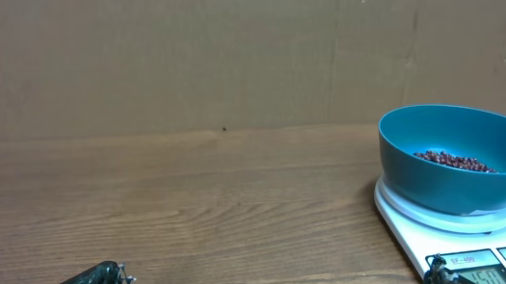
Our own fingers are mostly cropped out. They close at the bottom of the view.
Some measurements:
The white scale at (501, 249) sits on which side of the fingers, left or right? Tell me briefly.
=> Should be right.
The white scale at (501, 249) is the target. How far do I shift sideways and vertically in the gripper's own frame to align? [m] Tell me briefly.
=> You'd move 0.213 meters right and 0.125 meters down.
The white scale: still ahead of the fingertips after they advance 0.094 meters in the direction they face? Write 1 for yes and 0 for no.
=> 1
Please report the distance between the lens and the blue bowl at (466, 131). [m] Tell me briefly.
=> It's about 0.391 meters away.
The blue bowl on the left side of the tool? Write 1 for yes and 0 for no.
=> 0
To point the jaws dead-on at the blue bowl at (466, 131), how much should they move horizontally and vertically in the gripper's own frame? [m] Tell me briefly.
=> Move 0.239 meters right and 0.057 meters down.
